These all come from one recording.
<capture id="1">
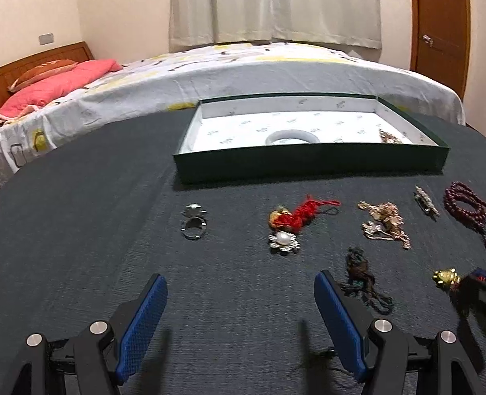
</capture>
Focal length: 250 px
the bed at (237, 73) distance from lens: 55.1 cm
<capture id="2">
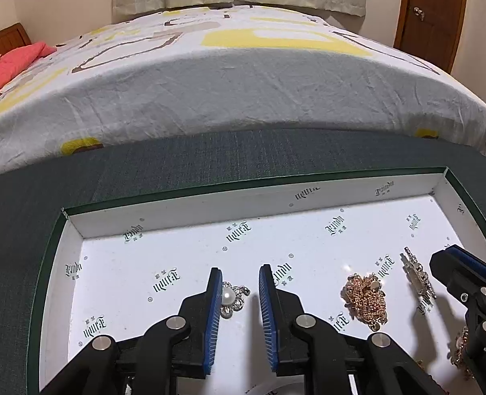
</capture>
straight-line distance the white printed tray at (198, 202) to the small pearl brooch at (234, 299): 6.6 cm
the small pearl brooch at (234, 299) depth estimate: 13.7 cm
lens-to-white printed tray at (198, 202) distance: 16.0 cm
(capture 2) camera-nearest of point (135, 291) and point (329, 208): point (135, 291)
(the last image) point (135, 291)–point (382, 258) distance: 17.0 cm
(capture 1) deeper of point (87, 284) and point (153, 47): point (153, 47)
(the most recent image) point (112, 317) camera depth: 12.6 cm
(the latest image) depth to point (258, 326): 12.6 cm
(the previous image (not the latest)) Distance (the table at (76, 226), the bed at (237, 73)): 50.0 cm
